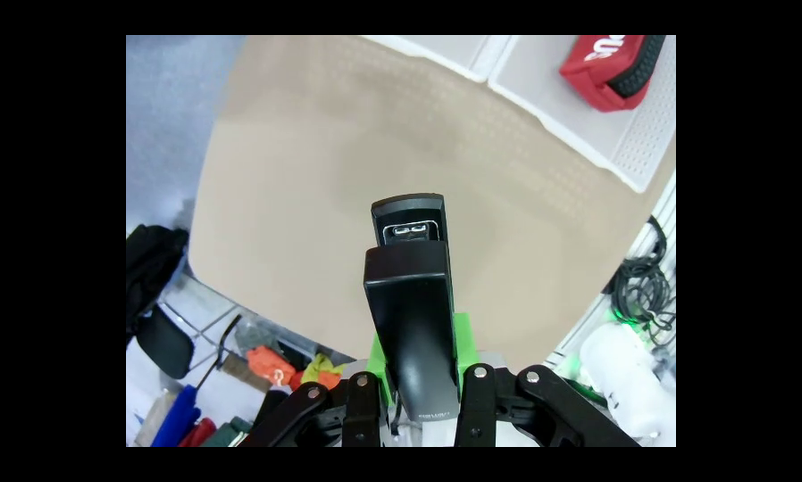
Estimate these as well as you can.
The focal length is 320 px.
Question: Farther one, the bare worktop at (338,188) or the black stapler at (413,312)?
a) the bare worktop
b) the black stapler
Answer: a

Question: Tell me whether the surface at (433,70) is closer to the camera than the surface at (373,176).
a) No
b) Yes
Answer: b

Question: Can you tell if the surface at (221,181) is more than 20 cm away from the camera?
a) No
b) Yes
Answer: b

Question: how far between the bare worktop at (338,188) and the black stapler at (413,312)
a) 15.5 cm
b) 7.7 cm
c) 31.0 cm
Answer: c

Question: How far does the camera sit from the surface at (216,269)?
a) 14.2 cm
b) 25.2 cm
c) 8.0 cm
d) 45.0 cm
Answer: d

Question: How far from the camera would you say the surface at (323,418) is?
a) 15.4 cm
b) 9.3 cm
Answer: b

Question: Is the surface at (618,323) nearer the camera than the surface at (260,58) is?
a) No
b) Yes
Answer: a

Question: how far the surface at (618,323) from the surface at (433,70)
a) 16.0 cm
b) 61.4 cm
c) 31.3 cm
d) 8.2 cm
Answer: b

